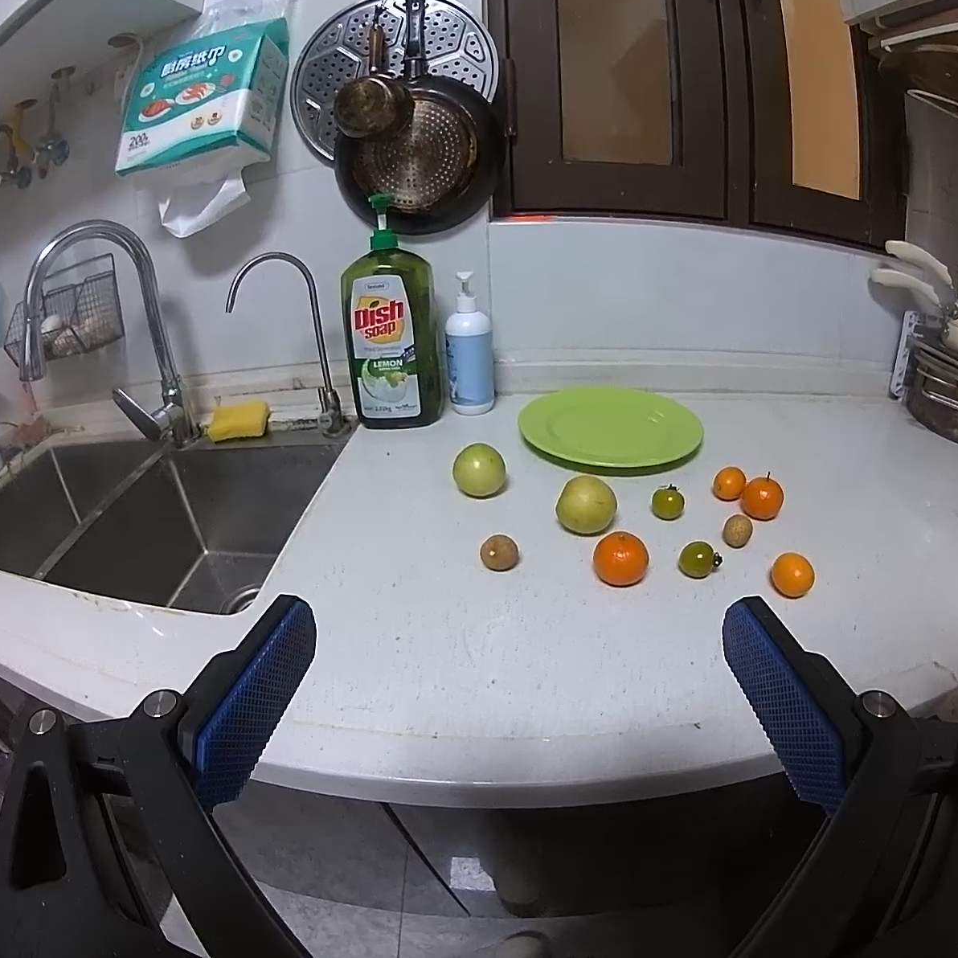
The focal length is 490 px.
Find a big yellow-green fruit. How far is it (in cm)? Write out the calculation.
Pixel: (585, 509)
Endpoints: (573, 532), (600, 480)
Size in the image = sqrt((600 - 573)^2 + (532 - 480)^2) = 59 px
Actual size: about 4.9 cm
Depth = focal length * actual size / size in the image = 490 * 4.9 / 59 = 40.7 cm
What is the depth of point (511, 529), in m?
0.432
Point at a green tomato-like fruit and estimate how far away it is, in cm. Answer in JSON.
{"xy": [669, 502], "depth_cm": 42.6}
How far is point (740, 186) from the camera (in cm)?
64.2
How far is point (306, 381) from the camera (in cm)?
71.8
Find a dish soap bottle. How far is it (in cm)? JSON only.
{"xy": [388, 306], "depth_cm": 54.7}
